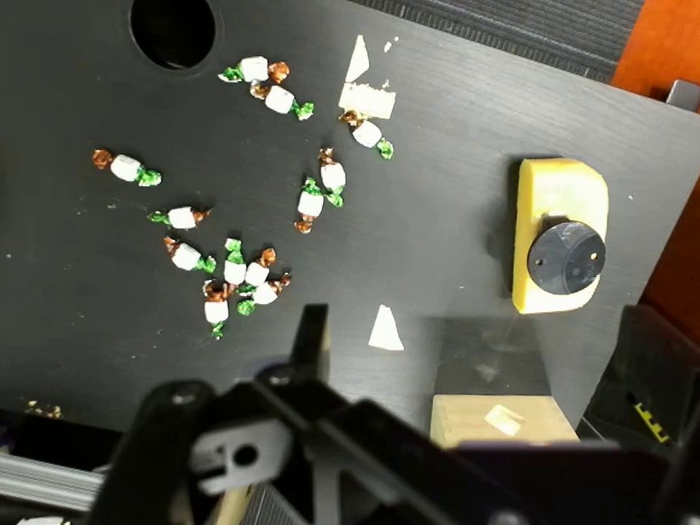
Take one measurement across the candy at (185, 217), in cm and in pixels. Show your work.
Real size ≈ 5.4 cm
Endpoints: (153, 221), (208, 215)
Size in the image = √((208 - 153)² + (221 - 215)²) = 55 px
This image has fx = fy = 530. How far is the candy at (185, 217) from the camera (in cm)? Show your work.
Depth = focal length · real size / size in the image = 530 · 5.4 / 55 = 52.0 cm
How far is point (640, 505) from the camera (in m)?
0.082
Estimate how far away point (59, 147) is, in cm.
49.7
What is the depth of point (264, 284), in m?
0.555
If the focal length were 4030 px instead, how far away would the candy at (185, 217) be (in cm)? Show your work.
Depth = focal length · real size / size in the image = 4030 · 5.4 / 55 = 395.7 cm
